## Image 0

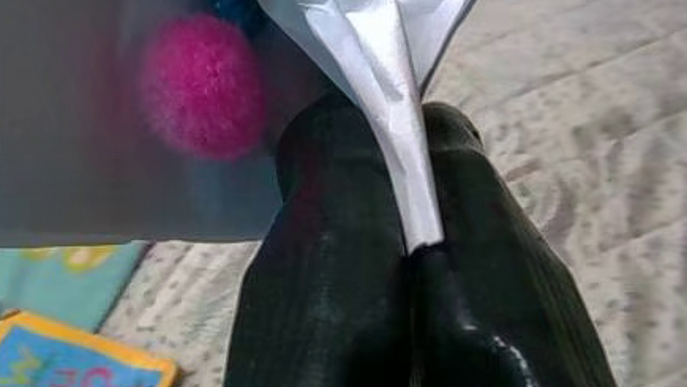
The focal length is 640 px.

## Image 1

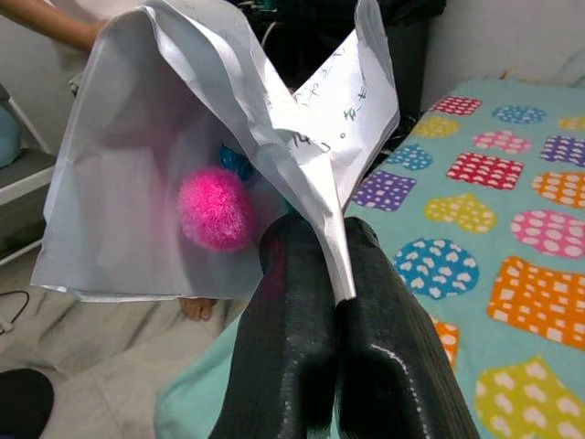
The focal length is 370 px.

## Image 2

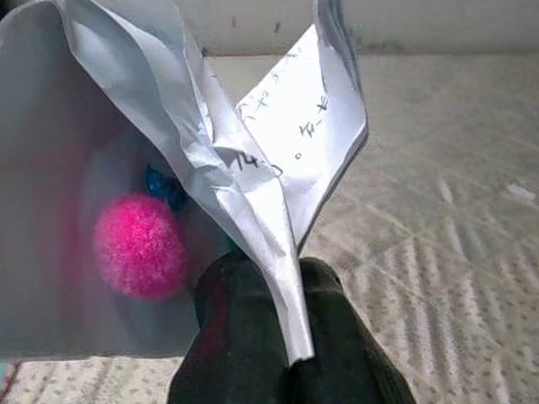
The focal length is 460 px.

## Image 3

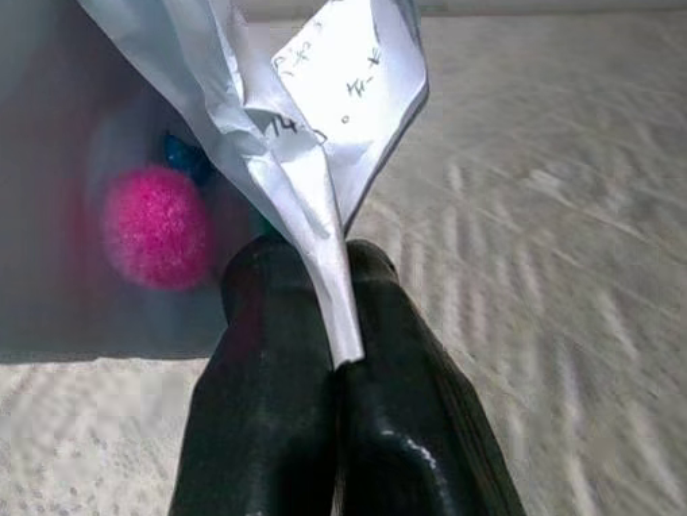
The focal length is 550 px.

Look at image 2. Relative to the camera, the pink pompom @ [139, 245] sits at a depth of 10.2 cm.
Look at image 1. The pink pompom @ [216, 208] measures 2.0 cm across.
